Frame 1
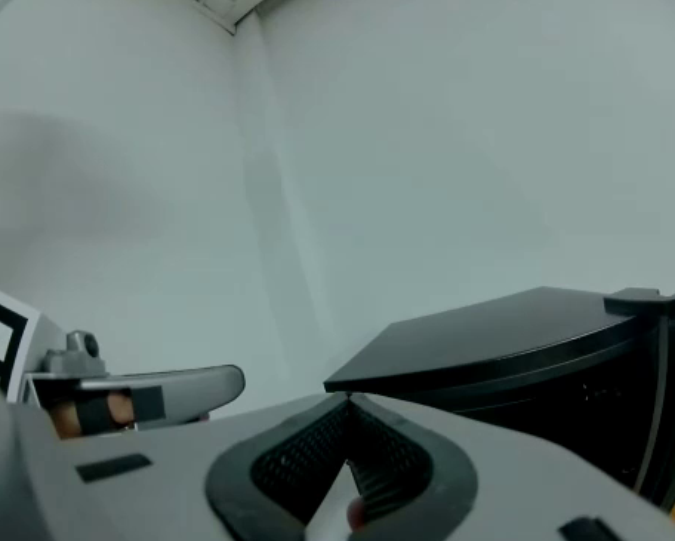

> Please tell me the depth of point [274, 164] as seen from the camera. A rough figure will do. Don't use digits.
twenty-seven inches
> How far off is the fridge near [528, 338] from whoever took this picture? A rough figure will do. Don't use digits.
seven inches
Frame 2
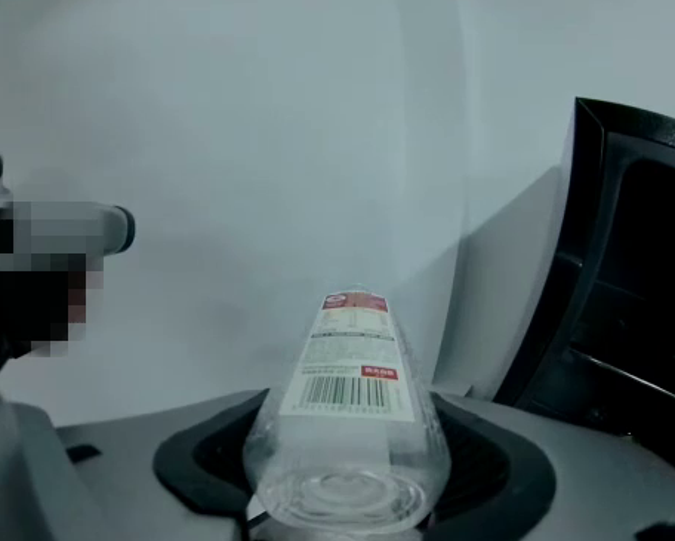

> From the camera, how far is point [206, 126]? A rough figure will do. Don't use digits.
ten inches
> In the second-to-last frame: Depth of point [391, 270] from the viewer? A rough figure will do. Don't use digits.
twenty-two inches
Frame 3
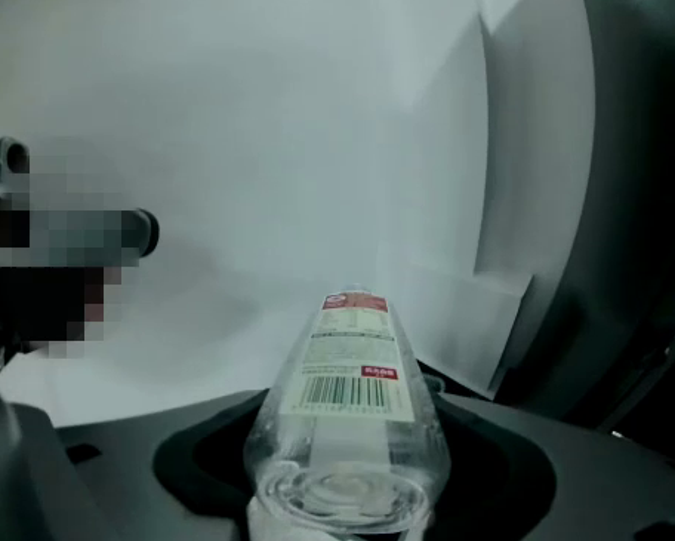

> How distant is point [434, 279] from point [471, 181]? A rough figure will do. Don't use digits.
nine inches
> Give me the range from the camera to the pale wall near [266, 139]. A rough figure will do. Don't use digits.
ten inches
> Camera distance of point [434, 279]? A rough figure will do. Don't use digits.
eighteen inches
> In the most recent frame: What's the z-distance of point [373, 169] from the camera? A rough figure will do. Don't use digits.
fourteen inches
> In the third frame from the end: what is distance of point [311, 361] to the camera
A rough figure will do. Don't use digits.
twenty-three inches
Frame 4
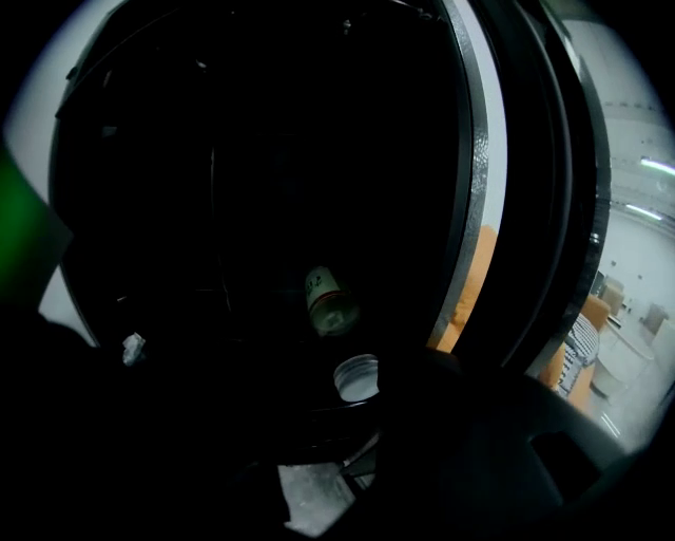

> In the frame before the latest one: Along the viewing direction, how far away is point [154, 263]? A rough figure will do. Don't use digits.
eight inches
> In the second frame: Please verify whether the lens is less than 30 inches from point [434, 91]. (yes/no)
yes
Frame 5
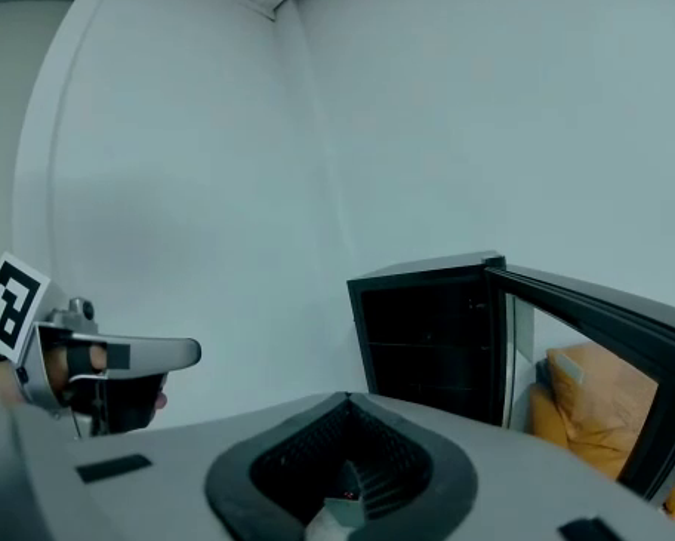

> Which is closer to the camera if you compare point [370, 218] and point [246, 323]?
point [246, 323]
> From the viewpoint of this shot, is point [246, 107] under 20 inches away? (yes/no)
no
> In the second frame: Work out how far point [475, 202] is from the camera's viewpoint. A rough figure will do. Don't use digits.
eighteen inches
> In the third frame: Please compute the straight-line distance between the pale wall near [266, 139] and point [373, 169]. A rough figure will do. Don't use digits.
seven inches
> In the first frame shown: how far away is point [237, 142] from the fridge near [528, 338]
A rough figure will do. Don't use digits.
thirty-seven inches
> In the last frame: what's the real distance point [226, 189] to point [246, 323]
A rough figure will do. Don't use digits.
eighteen inches
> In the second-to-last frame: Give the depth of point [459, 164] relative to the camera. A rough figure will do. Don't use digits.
three inches
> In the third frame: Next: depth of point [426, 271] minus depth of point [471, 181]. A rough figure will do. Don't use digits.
five inches
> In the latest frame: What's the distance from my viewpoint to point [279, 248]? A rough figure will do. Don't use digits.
thirty-four inches
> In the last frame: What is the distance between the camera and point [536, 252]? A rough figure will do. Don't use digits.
twenty-two inches
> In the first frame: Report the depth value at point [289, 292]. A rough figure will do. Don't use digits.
twenty-five inches
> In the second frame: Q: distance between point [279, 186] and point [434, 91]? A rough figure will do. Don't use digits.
fifteen inches
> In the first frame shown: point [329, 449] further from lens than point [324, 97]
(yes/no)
no
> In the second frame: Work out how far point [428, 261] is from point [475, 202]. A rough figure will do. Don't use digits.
seven inches
